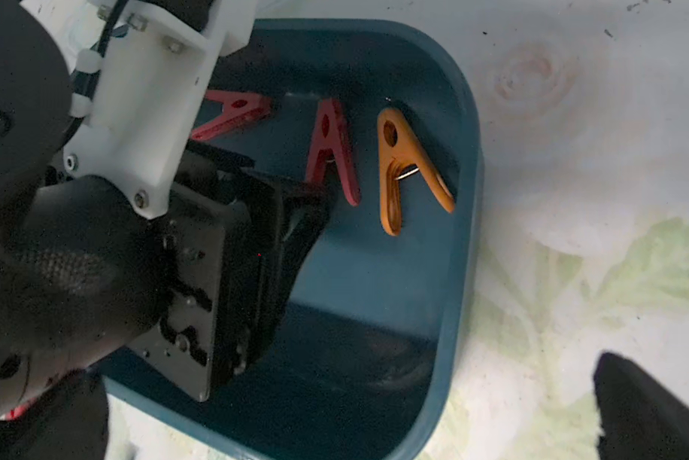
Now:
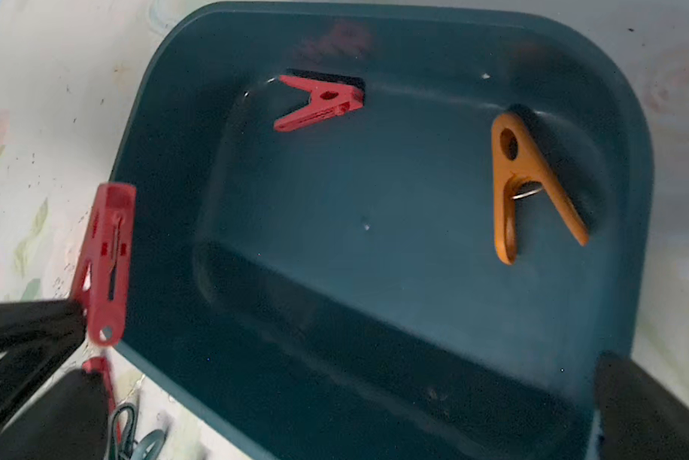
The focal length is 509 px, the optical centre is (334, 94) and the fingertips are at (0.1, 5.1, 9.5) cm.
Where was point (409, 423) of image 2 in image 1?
[321, 387]
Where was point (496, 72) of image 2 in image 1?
[377, 73]
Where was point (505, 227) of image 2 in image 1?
[389, 205]
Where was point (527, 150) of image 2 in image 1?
[405, 138]
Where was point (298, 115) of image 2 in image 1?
[212, 124]
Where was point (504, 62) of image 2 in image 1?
[381, 64]
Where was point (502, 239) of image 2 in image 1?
[387, 215]
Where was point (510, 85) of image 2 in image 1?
[389, 84]
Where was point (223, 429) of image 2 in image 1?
[159, 414]
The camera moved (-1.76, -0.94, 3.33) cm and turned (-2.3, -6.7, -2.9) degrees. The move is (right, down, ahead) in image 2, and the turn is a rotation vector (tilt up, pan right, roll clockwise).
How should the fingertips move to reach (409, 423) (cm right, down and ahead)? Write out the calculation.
Match in image 1: (321, 387)
Lens distortion: small
Corrected for the turn = (321, 387) rotated by (2.3, 6.7, 2.9) degrees = (366, 361)
Parallax in y = 361 - 423 = -62 px
Pixels from centre = 361 - 94 = 267 px
Depth = (focal length · move down - pixels from centre · move ahead) / parallax = (509 · (-0.94) - 267 · 3.33) / (-62) = (-478.46 - 889.11) / (-62) = -1367.57 / (-62) = 22.1 cm
Right of the camera ≈ 3.2 cm
Down from the camera ≈ 13.3 cm
From the fingertips = (right, down, depth) - fingertips = (3.2, 13.3, 22.1) - (0.1, 5.1, 9.5) = (3.1, 8.2, 12.6) cm
Would closing now pinch that exact spot? no
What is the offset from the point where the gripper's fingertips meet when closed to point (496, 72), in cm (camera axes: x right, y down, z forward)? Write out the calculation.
Match in image 1: (377, 73)
Lens distortion: small
Corrected for the turn = (377, 73) rotated by (2.3, 6.7, 2.9) degrees = (440, 56)
Parallax in x = 440 - 496 = -56 px
Pixels from centre = 440 - 334 = 106 px
Depth = (focal length · move right - pixels from centre · move ahead) / parallax = (509 · (-1.76) - 106 · 3.33) / (-56) = (-895.84 - 352.98) / (-56) = -1248.82 / (-56) = 22.3 cm
Right of the camera = (x - centre x) · depth / focal length = (496 - 334) · 22.3 / 509 = 7.1 cm
Down from the camera = (y - centre y) · depth / focal length = (72 - 94) · 22.3 / 509 = -1.0 cm
From the fingertips = (right, down, depth) - fingertips = (7.1, -1.0, 22.3) - (0.1, 5.1, 9.5) = (7.0, -6.1, 12.8) cm
Would closing now pinch that exact spot? no
